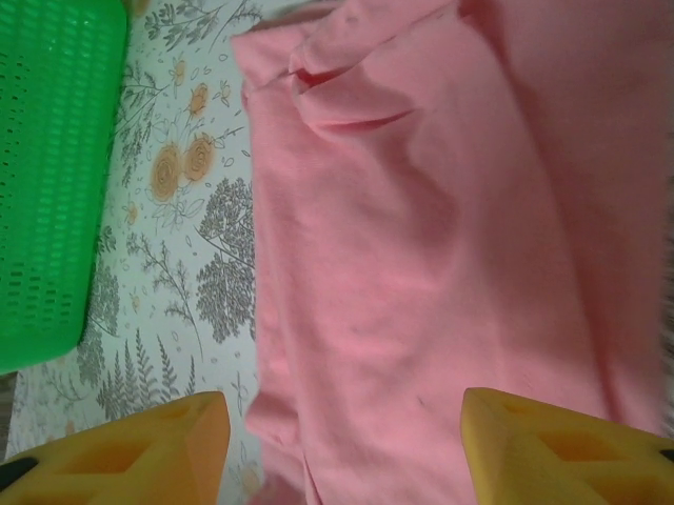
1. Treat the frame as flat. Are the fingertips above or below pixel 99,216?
Below
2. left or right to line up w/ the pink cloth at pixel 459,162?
Right
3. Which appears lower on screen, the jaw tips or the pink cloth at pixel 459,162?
The jaw tips
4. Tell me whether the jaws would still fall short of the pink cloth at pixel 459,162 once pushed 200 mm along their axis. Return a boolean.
False
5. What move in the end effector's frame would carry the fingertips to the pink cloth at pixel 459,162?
41 mm to the right, then 40 mm up, then 73 mm forward
